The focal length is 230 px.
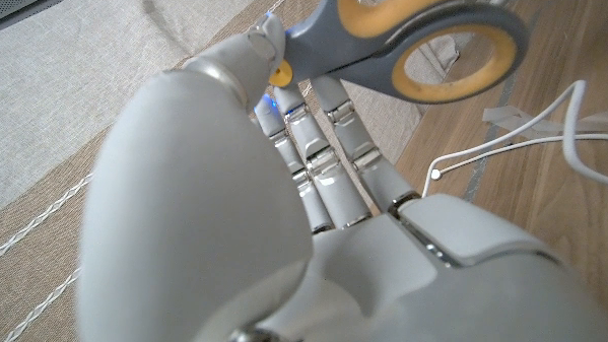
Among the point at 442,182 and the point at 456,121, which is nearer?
the point at 442,182

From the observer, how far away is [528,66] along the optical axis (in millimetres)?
405

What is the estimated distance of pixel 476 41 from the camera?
739 millimetres

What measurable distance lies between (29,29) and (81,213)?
38.4 centimetres

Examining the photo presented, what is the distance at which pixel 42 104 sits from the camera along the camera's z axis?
1.347 ft

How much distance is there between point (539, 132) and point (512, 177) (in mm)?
62

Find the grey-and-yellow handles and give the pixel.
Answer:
[417, 41]

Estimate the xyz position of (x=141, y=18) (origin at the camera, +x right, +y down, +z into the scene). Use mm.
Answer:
(-379, -326, 506)

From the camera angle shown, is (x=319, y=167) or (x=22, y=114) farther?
(x=22, y=114)

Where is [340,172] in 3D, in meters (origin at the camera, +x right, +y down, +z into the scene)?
(0.017, 0.000, 0.107)

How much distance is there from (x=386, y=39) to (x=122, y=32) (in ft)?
2.122

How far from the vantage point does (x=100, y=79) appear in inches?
17.94

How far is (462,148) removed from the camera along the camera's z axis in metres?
0.405

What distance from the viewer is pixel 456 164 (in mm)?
380

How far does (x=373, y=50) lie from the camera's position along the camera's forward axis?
9.4cm

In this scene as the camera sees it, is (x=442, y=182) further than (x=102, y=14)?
No

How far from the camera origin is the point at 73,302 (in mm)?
350

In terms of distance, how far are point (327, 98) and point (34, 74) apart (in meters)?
0.644
